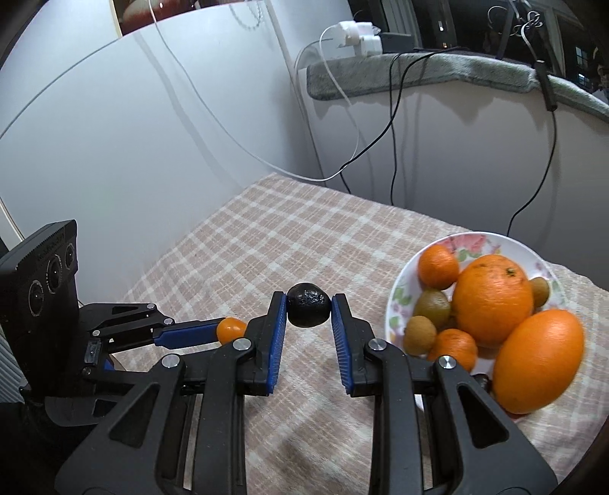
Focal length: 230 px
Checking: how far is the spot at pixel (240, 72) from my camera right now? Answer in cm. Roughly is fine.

about 35 cm

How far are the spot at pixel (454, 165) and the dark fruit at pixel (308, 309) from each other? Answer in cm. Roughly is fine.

about 37 cm

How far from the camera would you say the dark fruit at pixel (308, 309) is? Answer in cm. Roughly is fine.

about 11 cm

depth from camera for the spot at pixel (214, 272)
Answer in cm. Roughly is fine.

about 30 cm

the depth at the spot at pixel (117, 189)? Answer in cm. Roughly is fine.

about 28 cm

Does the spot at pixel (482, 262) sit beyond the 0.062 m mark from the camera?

yes

